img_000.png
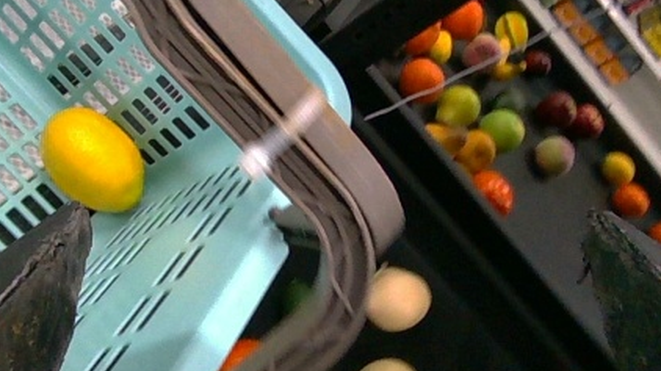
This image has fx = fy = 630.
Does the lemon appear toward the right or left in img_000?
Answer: left
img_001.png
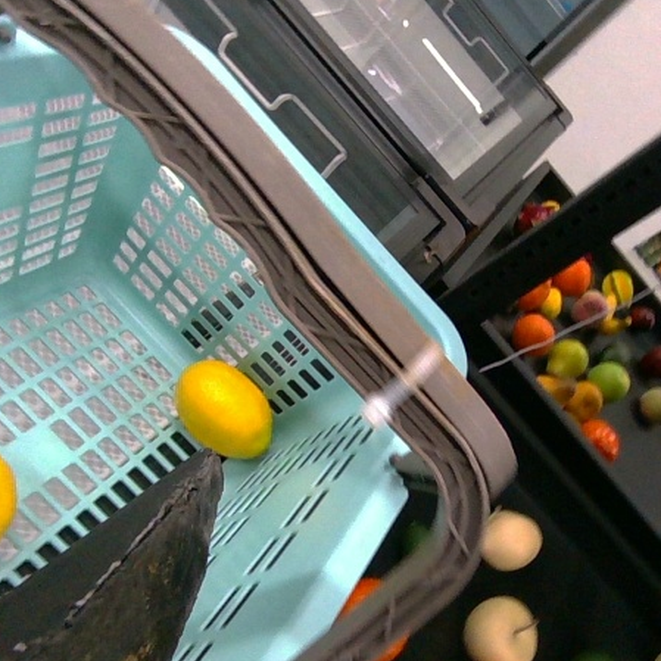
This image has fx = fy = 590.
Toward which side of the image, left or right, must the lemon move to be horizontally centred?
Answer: right
